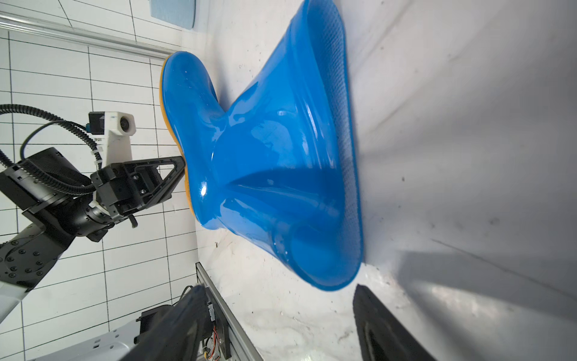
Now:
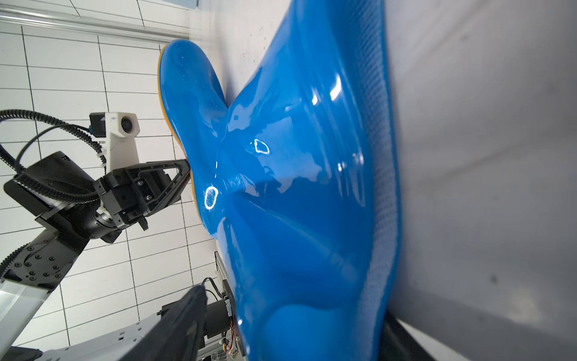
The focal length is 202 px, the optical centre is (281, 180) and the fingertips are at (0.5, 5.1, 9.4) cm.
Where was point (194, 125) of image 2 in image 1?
[192, 125]
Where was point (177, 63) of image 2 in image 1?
[179, 71]
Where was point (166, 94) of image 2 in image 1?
[167, 98]
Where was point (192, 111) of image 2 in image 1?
[192, 113]
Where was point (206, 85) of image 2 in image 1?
[205, 90]
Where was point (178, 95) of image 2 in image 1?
[179, 99]
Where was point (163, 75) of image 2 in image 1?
[165, 80]
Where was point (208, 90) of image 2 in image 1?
[207, 95]
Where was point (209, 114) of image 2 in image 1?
[208, 114]
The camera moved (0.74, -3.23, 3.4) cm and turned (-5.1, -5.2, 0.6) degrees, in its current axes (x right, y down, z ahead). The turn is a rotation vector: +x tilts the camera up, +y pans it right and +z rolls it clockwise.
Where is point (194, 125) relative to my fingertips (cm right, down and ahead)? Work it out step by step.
In image 1: (192, 125)
Lens distortion: small
Corrected for the turn = (192, 125) rotated by (5.1, 5.2, -0.6) degrees = (210, 108)
Parallax in y = 108 - 125 = -17 px
Pixels from centre = 108 - 180 = -72 px
Depth = (focal length * move down - pixels from centre * move ahead) / parallax = (202 * (-3.23) - (-72) * 3.4) / (-17) = (-652.46 - (-244.8)) / (-17) = -407.66 / (-17) = 24.0 cm
Right of the camera: about -10.4 cm
Down from the camera: about -6.0 cm
Offset = (right, down, depth) - fingertips = (-10.4, -6.0, 24.0) - (0.5, 5.1, 9.4) = (-10.9, -11.1, 14.6) cm
Would closing now pinch that exact spot? no
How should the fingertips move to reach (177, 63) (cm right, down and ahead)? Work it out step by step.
In image 1: (179, 71)
Lens distortion: small
Corrected for the turn = (179, 71) rotated by (5.1, 5.2, -0.6) degrees = (195, 53)
Parallax in x = 195 - 177 = 18 px
Pixels from centre = 195 - 281 = -86 px
Depth = (focal length * move right - pixels from centre * move ahead) / parallax = (202 * 0.74 - (-86) * 3.4) / 18 = (149.48 - (-292.4)) / 18 = 441.88 / 18 = 24.5 cm
Right of the camera: about -12.7 cm
Down from the camera: about -13.1 cm
Offset = (right, down, depth) - fingertips = (-12.7, -13.1, 24.5) - (0.5, 5.1, 9.4) = (-13.2, -18.2, 15.1) cm
Would closing now pinch that exact spot? no
